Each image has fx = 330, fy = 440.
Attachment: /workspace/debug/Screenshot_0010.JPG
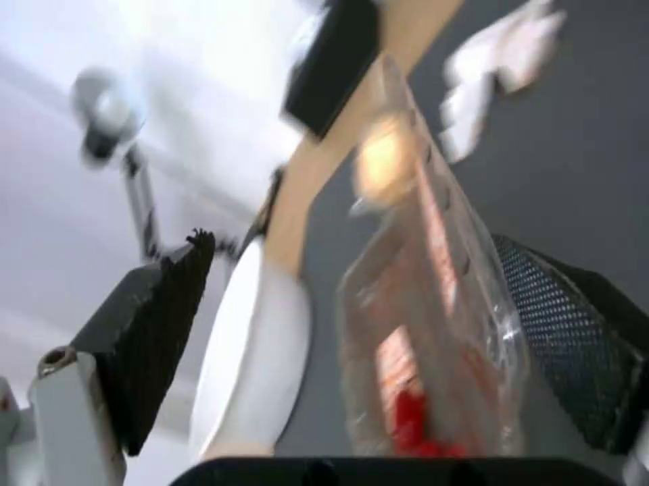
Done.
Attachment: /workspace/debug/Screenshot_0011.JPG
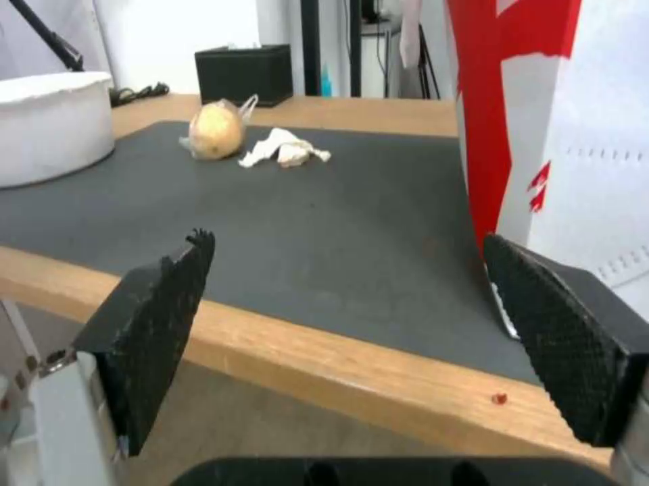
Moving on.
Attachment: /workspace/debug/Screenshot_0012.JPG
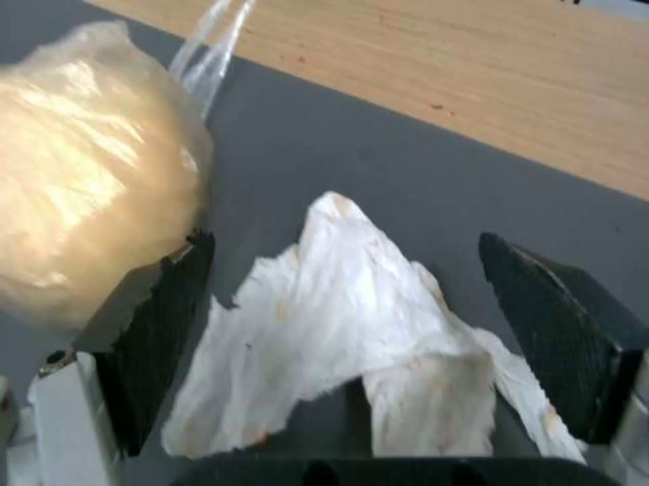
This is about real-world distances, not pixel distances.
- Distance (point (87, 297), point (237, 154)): 0.10 m
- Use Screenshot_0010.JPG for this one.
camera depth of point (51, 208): 1.11 m
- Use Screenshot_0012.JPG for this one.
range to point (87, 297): 0.11 m
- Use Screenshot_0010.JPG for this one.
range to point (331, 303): 0.42 m
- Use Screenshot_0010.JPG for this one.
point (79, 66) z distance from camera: 0.78 m
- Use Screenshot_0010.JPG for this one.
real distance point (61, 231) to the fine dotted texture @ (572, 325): 1.32 m
